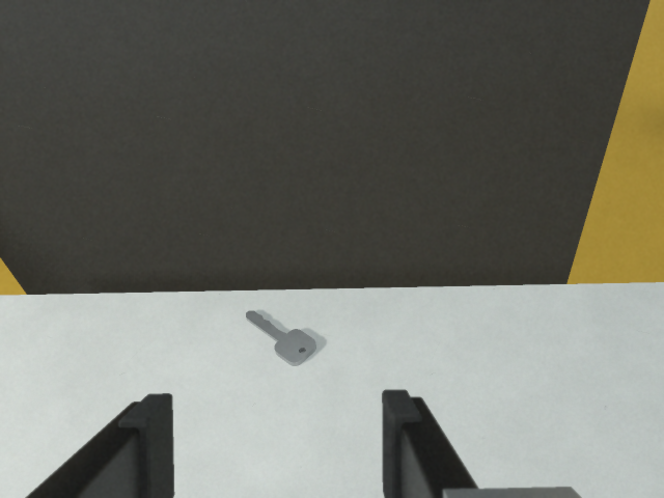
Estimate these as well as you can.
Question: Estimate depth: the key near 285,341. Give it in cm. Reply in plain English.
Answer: It's about 28.3 cm away.

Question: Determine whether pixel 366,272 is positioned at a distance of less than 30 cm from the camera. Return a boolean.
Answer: false

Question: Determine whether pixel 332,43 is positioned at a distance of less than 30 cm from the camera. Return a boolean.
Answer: false

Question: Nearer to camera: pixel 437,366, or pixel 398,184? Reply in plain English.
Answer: I'd say pixel 437,366.

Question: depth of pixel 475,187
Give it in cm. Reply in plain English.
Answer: Its depth is about 54.3 cm.

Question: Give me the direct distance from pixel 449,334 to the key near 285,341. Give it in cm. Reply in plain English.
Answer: It comes to 9.2 cm.

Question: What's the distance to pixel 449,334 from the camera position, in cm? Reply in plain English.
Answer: Roughly 28.0 cm.

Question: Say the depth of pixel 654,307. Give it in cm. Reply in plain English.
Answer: Pixel 654,307 sits about 28.0 cm away.

